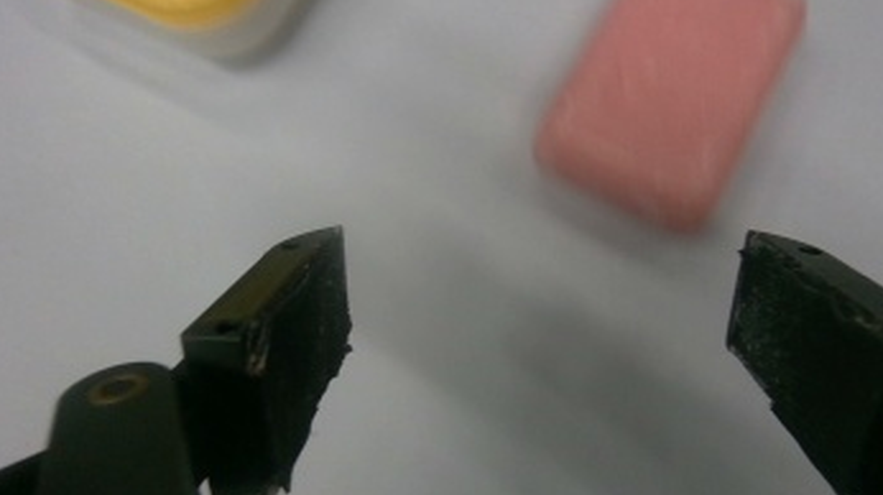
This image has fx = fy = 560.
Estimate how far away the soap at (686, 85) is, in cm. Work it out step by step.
Real size ≈ 5.0 cm
Endpoints: (590, 38), (757, 120)
Apparent size = sqrt((757 - 590)^2 + (120 - 38)^2) = 186 px
Distance = focal length * real size / apparent size = 560 * 5.0 / 186 = 15.1 cm
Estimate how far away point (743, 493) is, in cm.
15.1
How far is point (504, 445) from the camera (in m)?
0.158
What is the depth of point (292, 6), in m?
0.196
